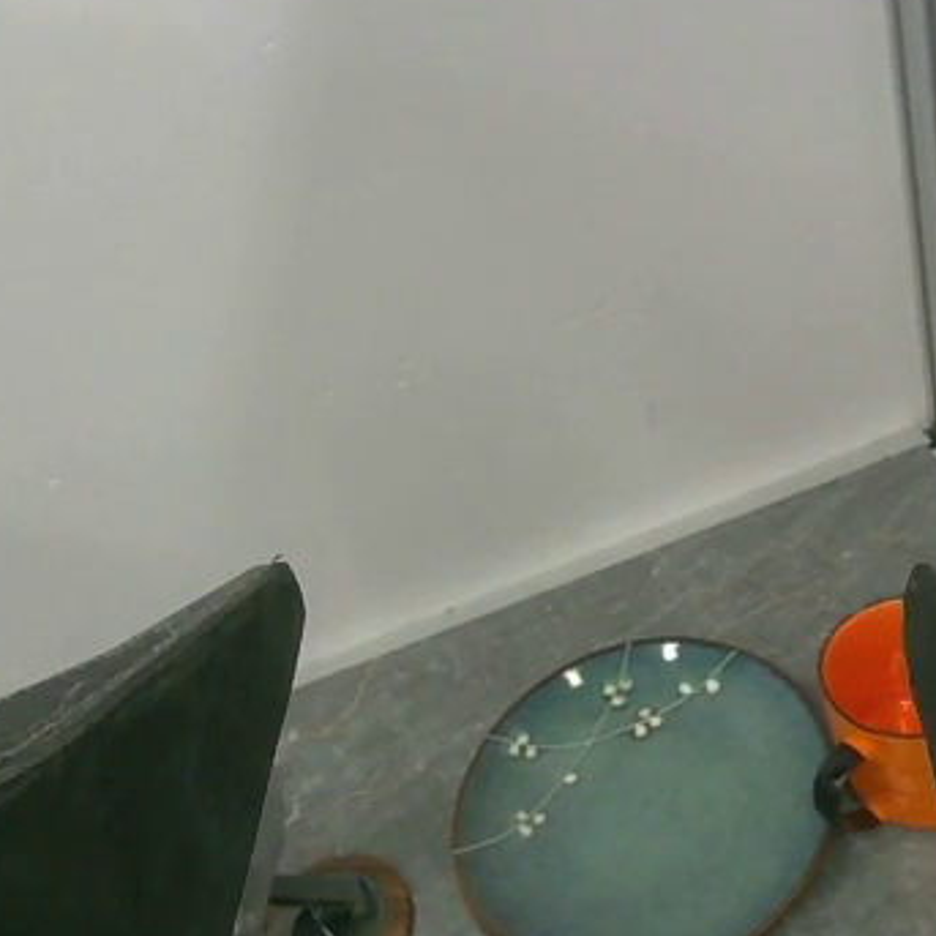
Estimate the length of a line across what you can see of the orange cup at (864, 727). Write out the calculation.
Actual span ~ 10.1 cm
Edge pixels: (844, 620), (882, 821)
Span in the image = sqrt((882 - 844)**2 + (821 - 620)**2) = 205 px
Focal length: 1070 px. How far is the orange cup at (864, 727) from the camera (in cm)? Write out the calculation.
Depth = focal length * actual span / span in the image = 1070 * 10.1 / 205 = 52.7 cm
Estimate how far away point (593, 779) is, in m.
0.607
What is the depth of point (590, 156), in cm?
63.5
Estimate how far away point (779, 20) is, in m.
0.621
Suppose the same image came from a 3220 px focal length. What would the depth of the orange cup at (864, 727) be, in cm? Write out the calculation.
Depth = focal length * actual span / span in the image = 3220 * 10.1 / 205 = 158.6 cm
